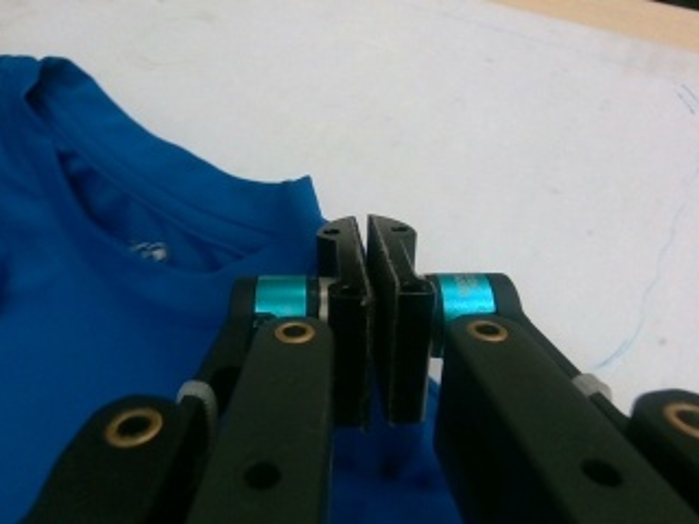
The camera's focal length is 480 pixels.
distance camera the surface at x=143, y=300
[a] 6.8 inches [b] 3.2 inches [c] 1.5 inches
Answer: [a] 6.8 inches
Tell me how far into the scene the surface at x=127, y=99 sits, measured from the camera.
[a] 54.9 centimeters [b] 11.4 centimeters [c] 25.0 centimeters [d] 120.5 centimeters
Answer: [c] 25.0 centimeters
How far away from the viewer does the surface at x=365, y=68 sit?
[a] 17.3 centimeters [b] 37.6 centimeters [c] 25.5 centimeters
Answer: [c] 25.5 centimeters
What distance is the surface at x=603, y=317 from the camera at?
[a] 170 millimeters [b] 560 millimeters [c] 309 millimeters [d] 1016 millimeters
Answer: [a] 170 millimeters
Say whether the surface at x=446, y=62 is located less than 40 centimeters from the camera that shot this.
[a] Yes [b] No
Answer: [a] Yes
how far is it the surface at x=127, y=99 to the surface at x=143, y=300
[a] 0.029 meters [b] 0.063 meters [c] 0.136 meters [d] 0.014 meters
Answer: [c] 0.136 meters
